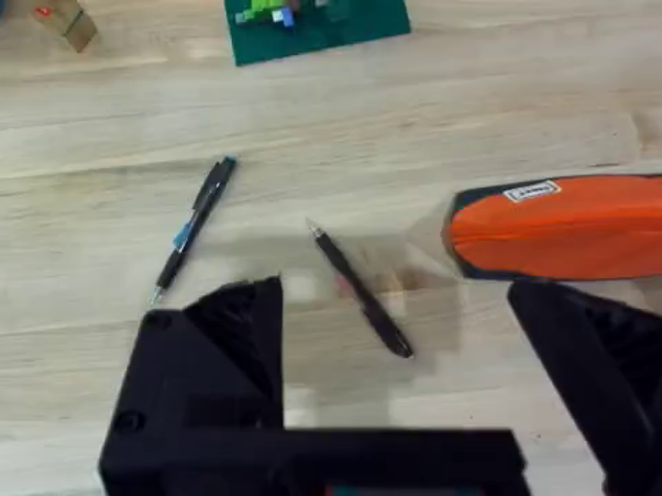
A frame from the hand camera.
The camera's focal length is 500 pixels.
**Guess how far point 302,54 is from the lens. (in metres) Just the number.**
0.455

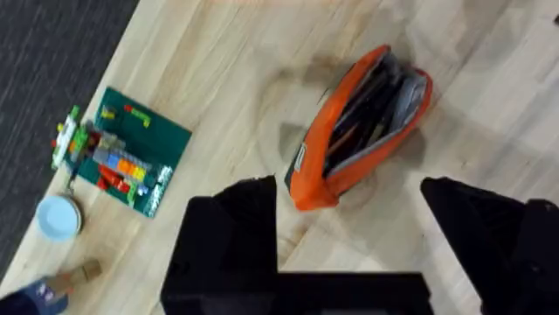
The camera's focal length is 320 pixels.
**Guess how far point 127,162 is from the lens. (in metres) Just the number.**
0.440

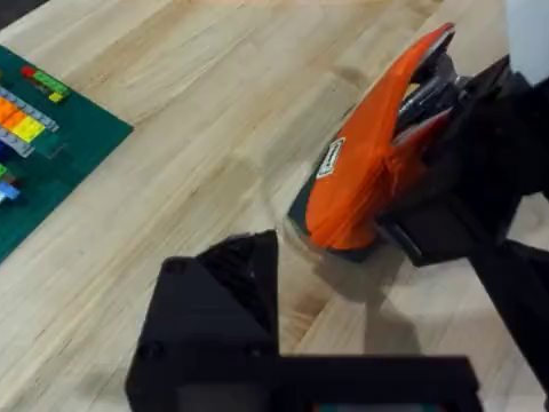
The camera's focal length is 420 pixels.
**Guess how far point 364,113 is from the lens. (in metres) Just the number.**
0.327

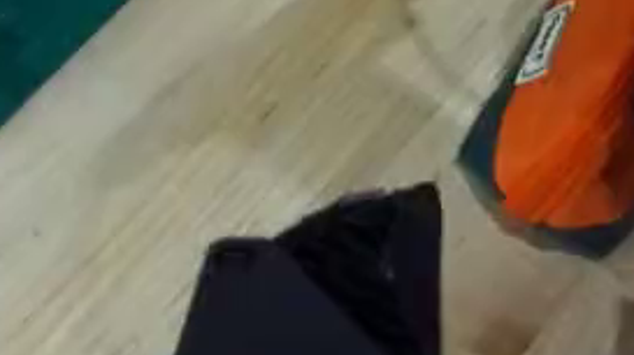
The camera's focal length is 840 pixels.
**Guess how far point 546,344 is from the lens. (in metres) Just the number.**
0.329

